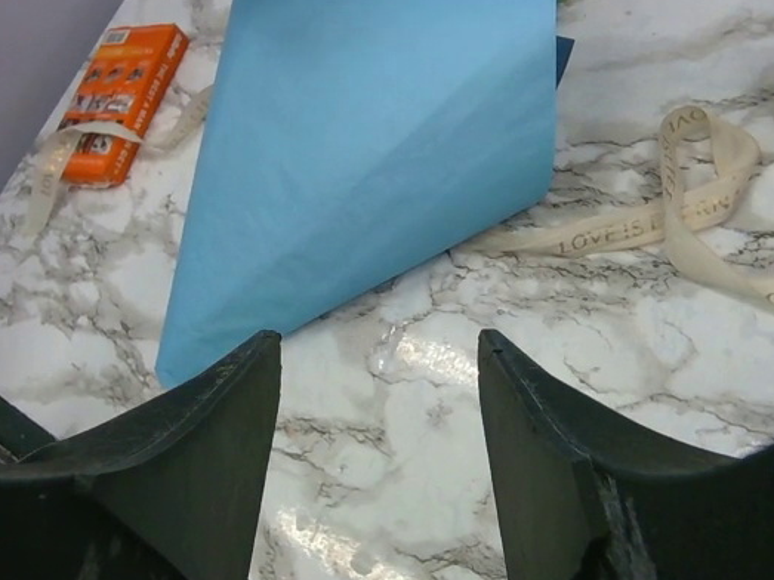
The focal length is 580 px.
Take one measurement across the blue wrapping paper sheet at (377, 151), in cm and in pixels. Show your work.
Real span ≈ 23.2 cm
Edges: (209, 118), (546, 186)
Apparent span = √((546 - 209)² + (186 - 118)²) = 344 px
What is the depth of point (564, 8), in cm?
43.7
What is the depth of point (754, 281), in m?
0.315
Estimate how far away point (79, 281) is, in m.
0.525
